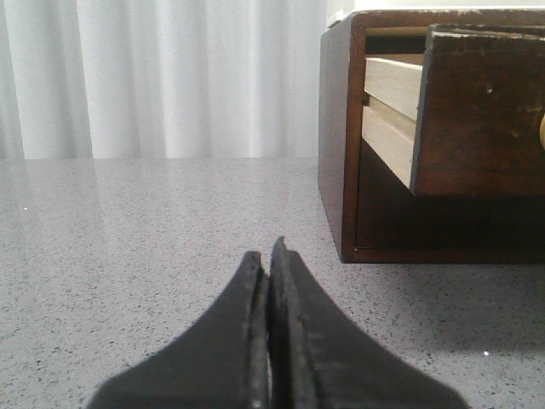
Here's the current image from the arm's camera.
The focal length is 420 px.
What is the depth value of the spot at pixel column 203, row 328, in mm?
approx. 77 millimeters
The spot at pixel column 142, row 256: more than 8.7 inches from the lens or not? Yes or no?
yes
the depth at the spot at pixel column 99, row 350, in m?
approx. 0.267 meters
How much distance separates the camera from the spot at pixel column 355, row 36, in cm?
approx. 32.3 centimeters
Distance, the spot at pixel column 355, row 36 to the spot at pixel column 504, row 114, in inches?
approx. 6.3 inches
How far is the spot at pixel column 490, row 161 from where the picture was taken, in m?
approx. 0.199 meters
